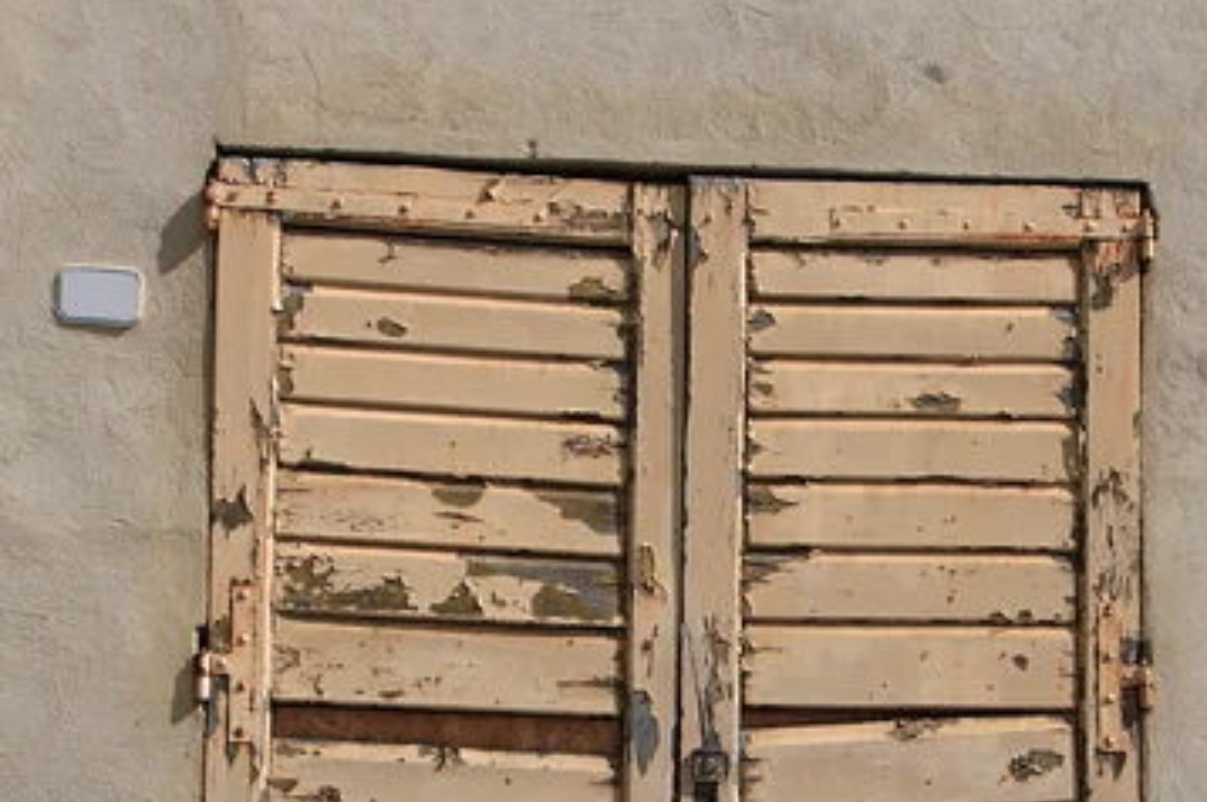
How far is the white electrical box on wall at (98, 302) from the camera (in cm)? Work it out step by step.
Opposite edges: (52, 297), (144, 297)
Physical size ≈ 20.0 cm
Apparent size = 144 − 52 = 92 px
Focal length ≈ 2780 px
Depth = focal length × physical size ÷ apparent size = 2780 × 20.0 ÷ 92 = 604.3 cm
